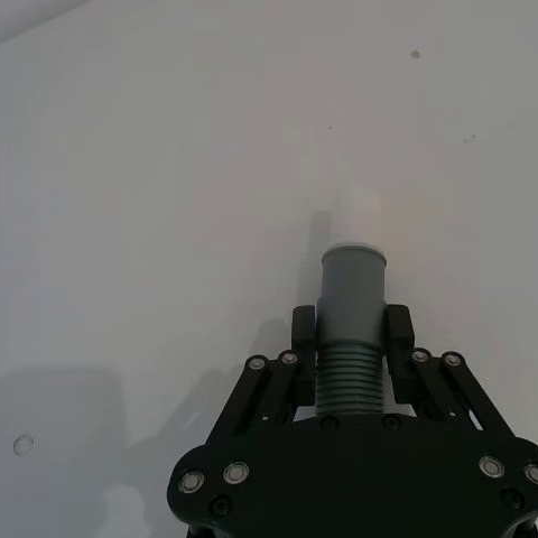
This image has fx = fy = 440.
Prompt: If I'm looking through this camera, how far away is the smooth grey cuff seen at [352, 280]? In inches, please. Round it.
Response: About 7 in from the camera.

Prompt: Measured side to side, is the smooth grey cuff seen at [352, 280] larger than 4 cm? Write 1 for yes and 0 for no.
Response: 0

